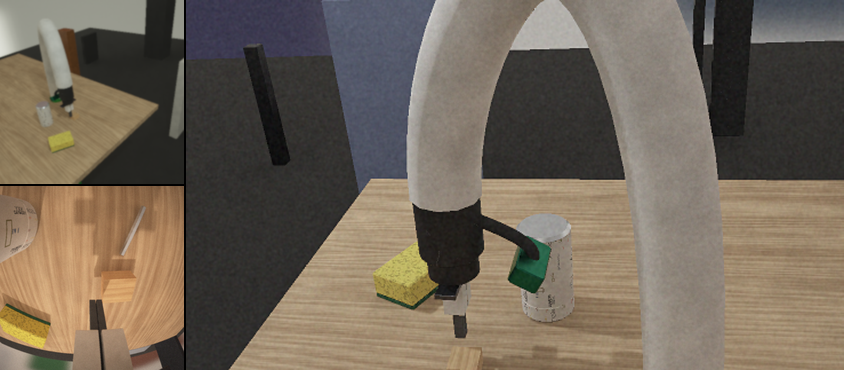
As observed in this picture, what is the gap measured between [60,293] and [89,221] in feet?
0.334

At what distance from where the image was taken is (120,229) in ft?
0.327

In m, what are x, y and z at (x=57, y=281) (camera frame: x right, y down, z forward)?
(-0.045, 0.005, 0.128)

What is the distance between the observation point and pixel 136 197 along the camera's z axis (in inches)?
3.16

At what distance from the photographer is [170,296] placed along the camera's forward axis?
0.157m

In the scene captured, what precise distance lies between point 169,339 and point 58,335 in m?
1.368

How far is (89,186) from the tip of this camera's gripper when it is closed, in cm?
12.8

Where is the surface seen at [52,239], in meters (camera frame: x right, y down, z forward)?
(-0.043, -0.043, 0.101)

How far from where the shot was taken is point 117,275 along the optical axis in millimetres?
113

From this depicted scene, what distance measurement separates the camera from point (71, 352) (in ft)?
0.852

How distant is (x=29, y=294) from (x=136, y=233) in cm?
17.4

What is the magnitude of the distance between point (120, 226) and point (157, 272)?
0.087 m

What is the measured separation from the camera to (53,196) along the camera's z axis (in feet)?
0.250

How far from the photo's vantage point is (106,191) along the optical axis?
3.05 inches

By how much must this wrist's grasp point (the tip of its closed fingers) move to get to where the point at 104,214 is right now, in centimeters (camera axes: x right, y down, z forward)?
(1.1, -9.5, -1.9)

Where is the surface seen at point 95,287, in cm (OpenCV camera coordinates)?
(0.4, 1.3, 13.5)

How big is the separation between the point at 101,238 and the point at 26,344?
0.407 meters

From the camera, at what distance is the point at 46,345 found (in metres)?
0.239

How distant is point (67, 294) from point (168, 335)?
1.357 ft

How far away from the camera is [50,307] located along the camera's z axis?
15.2cm
